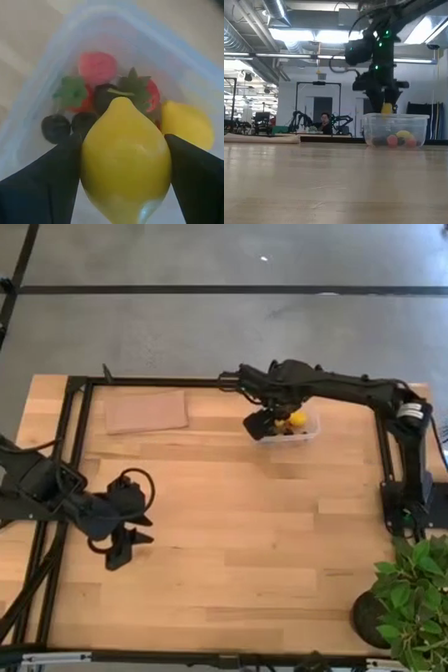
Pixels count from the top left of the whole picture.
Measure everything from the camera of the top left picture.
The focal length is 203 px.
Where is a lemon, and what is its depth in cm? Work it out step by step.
Pixel: (125, 157)
Edges: (89, 130), (161, 201)
Size in pixels = sqrt((161 - 89)^2 + (201 - 130)^2) = 101 px
True size ≈ 4.5 cm
Depth = focal length * true size / size in pixels = 203 * 4.5 / 101 = 9.0 cm
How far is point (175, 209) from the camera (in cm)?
22.8
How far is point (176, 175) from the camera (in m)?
0.089
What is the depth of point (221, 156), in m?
0.223
